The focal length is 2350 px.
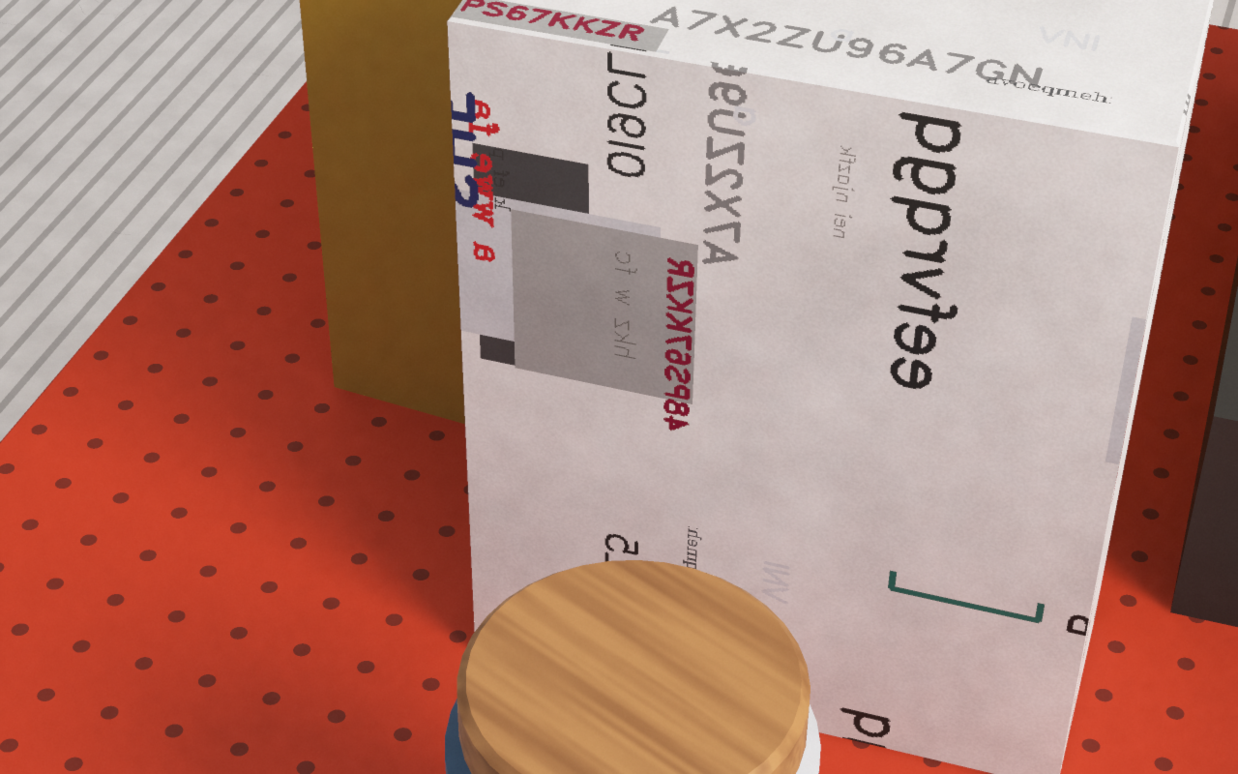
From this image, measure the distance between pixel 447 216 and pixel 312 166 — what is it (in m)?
0.17

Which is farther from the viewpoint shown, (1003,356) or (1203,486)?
(1203,486)

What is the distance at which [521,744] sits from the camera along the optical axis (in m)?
0.48

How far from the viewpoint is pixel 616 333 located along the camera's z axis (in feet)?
1.91

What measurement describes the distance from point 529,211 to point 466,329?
44 millimetres

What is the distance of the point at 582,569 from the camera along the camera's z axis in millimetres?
516

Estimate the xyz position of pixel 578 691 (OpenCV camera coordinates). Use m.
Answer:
(-0.008, 0.063, 0.488)

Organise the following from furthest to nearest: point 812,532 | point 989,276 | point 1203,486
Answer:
1. point 1203,486
2. point 812,532
3. point 989,276

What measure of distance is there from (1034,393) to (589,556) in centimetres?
13.9

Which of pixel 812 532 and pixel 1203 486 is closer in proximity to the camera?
pixel 812 532

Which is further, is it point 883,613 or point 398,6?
point 398,6

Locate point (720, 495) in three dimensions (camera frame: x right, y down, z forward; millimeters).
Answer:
(26, 28, 604)

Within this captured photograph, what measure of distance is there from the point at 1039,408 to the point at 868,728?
0.414 ft

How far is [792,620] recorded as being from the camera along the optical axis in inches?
24.54

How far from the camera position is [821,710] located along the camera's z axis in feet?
2.10

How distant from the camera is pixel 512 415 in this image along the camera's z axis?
0.61 m

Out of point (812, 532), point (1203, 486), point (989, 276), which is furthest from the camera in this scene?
point (1203, 486)

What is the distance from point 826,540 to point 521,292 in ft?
0.33

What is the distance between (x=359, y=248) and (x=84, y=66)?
1.97 meters

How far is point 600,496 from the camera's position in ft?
2.02

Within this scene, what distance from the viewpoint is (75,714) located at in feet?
2.14

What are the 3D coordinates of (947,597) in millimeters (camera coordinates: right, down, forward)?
(84, 54, 601)

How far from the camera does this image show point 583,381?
59.4 centimetres
